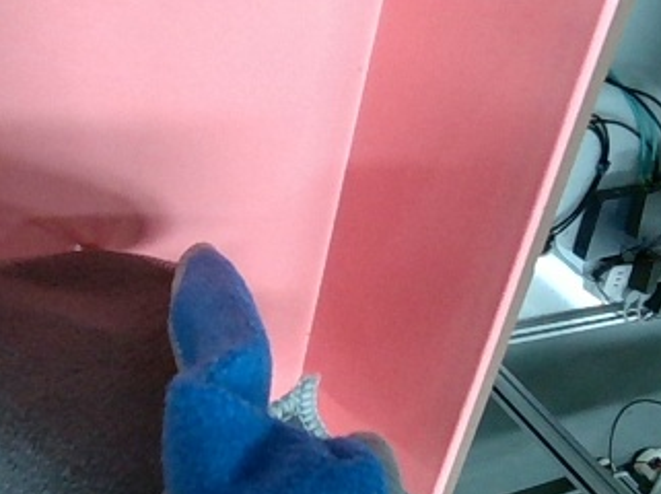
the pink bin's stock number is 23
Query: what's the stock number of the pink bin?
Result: the pink bin's stock number is 23.
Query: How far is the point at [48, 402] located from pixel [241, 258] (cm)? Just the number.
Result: 14.8
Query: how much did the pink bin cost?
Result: can't tell from the photo
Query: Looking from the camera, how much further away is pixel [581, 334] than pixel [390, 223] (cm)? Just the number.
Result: 150.4
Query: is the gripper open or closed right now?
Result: can't tell for sure from this view
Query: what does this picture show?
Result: a close-up of a pink bin's inside with a fuzzy blue gripper finger and a dark surface in front of it, and some cables and metal rails off to the right.
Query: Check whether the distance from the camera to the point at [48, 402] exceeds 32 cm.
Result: No.
